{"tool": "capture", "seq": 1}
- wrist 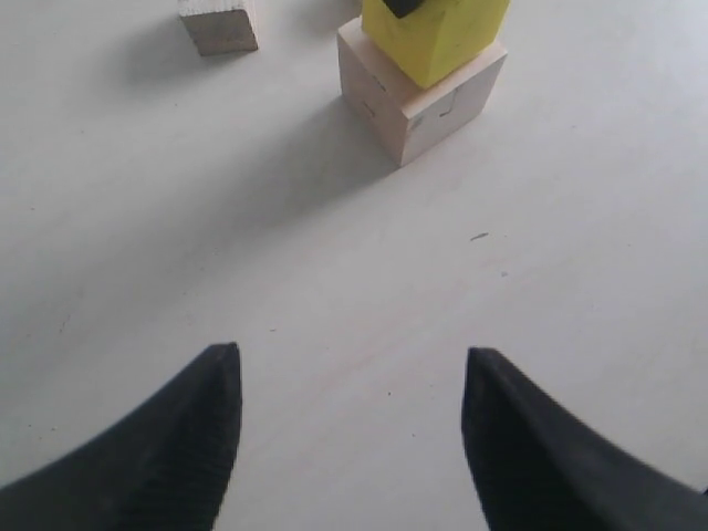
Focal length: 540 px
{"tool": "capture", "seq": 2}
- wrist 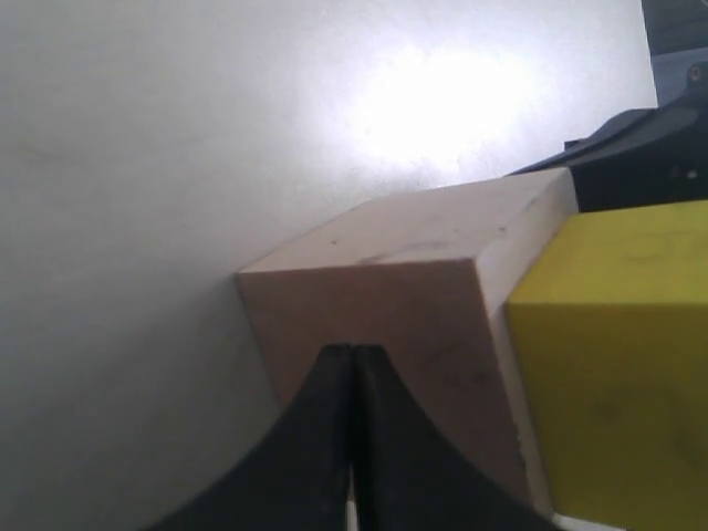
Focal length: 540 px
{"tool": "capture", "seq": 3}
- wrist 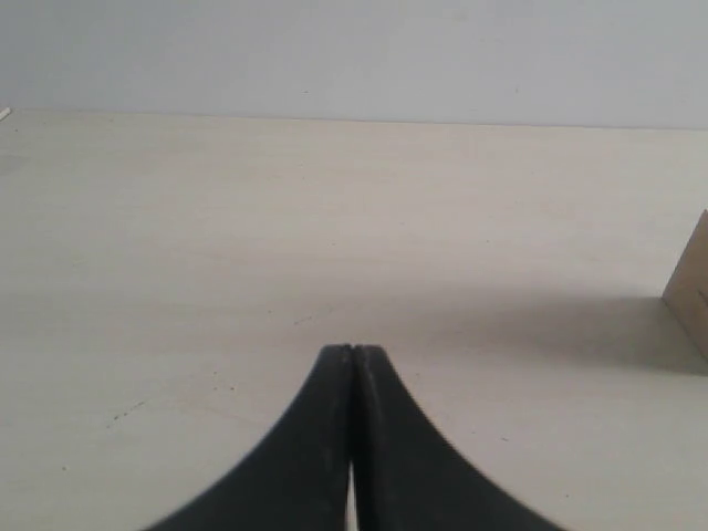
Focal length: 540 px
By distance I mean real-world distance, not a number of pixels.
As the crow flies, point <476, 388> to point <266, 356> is 137 mm.
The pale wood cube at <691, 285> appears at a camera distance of 382 mm.
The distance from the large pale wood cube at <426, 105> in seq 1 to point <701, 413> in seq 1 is 274 mm.
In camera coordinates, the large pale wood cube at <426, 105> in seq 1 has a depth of 339 mm.
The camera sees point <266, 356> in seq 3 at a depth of 359 mm.
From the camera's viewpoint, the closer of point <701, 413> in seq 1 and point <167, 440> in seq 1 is point <167, 440> in seq 1.
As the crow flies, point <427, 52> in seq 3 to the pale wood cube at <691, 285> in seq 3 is 387 mm.
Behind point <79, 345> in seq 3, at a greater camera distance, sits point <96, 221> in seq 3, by 119 mm.
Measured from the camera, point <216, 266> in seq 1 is 401 mm away.
